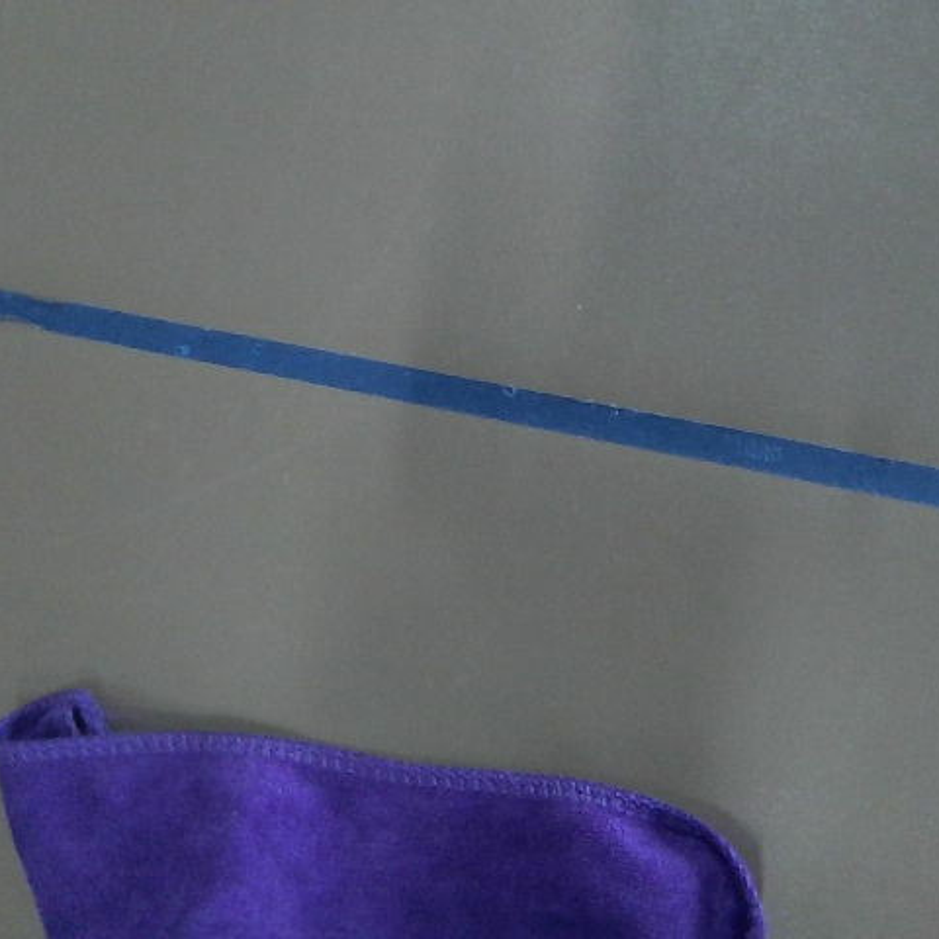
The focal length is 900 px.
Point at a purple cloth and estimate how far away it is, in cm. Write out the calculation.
Pixel: (177, 836)
Opposite edges: (8, 814), (687, 814)
Size in pixels = 687 − 8 = 679 px
Real size ≈ 19.8 cm
Distance = focal length × real size ÷ size in pixels = 900 × 19.8 ÷ 679 = 26.2 cm
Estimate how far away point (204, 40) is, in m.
0.262
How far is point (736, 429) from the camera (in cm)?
24.4
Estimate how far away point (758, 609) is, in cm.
24.5
